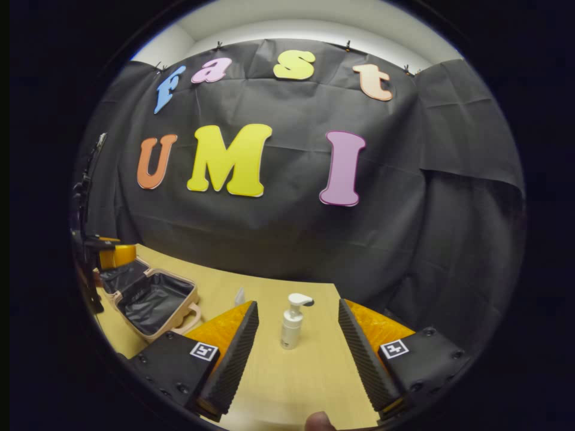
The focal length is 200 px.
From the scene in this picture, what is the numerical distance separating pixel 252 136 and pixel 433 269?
1051 millimetres

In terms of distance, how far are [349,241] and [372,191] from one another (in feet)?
0.873

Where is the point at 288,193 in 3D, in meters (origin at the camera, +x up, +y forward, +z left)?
(0.101, 0.764, -0.004)

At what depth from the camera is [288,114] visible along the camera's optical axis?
72.1cm

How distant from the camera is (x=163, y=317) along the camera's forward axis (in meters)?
0.420

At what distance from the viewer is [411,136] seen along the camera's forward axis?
0.778 meters

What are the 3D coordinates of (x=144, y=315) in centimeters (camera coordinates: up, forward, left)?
(-32.8, 39.8, 44.3)

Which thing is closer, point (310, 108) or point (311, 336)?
point (311, 336)

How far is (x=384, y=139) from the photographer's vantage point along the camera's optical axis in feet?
2.442

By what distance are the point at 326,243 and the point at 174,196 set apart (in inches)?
28.77

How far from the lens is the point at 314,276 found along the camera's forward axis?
0.849 metres

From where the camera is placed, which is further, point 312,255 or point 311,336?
point 312,255

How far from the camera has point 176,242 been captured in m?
0.842

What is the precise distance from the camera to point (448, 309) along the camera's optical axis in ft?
1.823

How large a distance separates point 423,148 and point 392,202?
40.6 cm

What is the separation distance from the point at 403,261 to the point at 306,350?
715 millimetres

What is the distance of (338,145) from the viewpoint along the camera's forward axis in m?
0.729

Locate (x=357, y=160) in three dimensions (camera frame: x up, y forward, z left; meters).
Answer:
(0.261, 0.745, -0.284)

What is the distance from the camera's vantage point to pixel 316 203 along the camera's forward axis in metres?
0.775

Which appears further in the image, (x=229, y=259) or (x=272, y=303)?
(x=229, y=259)

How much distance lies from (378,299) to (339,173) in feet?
2.466
